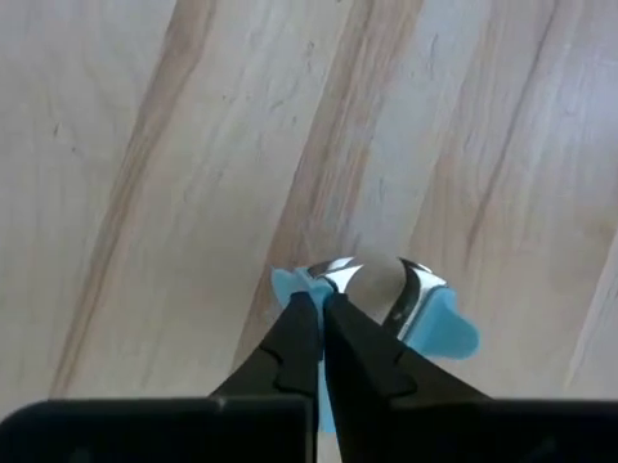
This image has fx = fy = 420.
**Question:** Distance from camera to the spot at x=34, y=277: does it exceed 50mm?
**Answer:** yes

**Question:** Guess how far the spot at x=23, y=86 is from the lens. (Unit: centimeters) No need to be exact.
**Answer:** 9cm or so.

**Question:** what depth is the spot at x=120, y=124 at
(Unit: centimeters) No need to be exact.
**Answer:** Maybe 10cm.

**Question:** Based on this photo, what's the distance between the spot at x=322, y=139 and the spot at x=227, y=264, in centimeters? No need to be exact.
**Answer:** Straight line: 4cm.

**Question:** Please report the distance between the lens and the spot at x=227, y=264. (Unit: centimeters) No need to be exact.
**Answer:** I'd estimate 12cm.

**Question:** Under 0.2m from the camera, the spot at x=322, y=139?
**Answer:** yes

